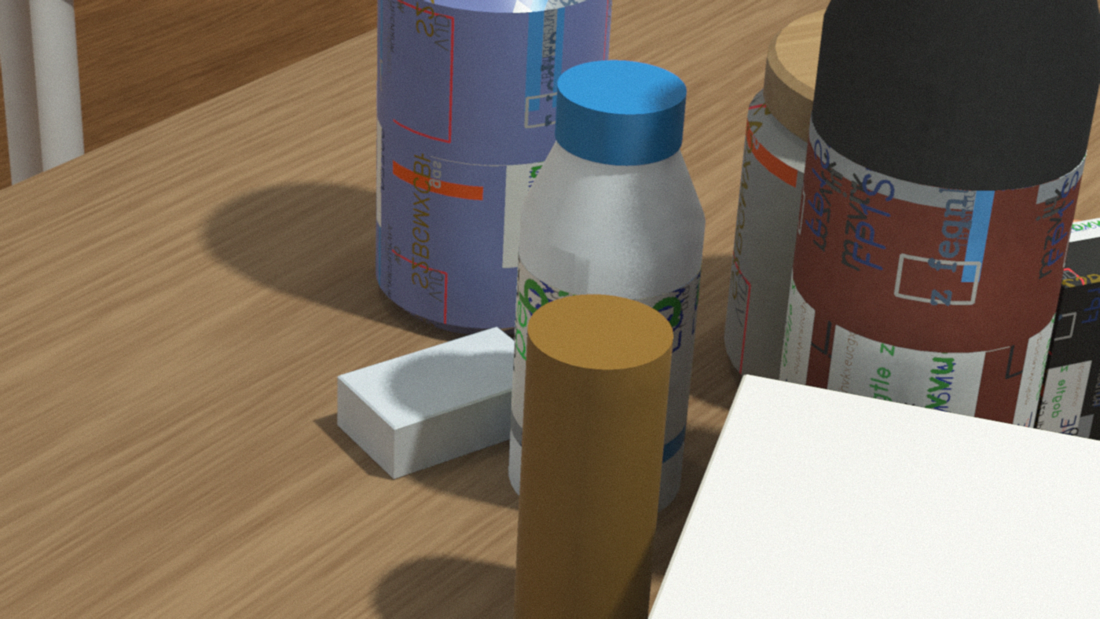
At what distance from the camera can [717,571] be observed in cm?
39.5

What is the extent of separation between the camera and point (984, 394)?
46.6 cm

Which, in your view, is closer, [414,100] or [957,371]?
[957,371]

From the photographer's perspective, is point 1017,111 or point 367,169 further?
point 367,169

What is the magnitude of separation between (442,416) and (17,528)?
0.11m

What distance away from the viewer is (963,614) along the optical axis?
1.272ft

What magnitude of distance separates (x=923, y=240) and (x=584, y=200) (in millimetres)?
83

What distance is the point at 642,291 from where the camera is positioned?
49.3 centimetres

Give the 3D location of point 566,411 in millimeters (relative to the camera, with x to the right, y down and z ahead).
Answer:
(4, 21, 446)

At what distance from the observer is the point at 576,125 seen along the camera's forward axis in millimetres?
483

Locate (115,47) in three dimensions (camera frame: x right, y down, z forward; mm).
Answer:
(-484, -292, 2358)

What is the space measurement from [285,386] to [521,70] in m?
0.11

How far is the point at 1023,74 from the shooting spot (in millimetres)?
427

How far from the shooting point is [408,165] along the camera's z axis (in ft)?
1.89

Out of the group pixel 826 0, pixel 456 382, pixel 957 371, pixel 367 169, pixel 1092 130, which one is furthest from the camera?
pixel 826 0

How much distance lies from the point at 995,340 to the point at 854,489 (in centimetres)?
6.1

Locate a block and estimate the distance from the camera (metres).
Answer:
[430, 403], 0.540 metres

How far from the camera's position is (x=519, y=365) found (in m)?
0.52
